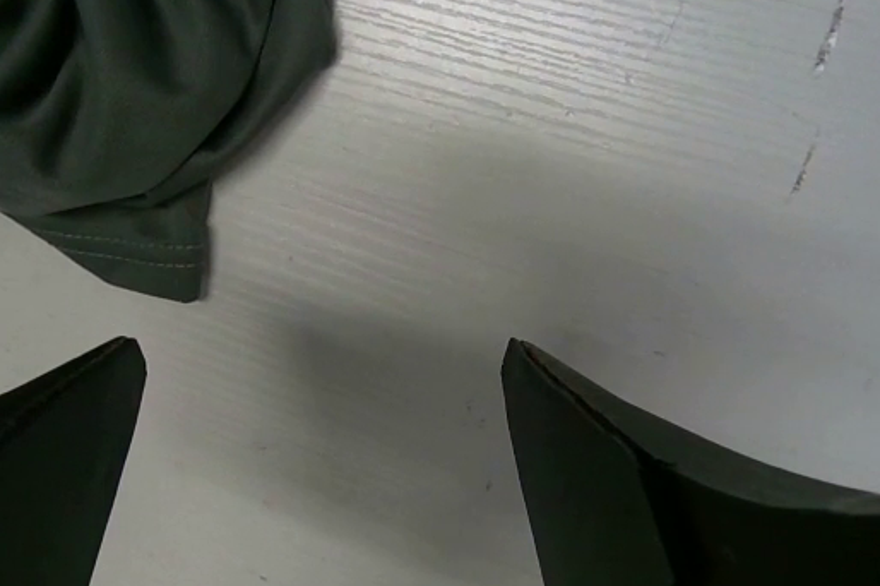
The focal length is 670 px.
In the pointing direction, the distance still to close between the jaws and the dark cloth at column 50, row 41 is 8 cm.
To bring the tool in line with the dark cloth at column 50, row 41, nudge it left.
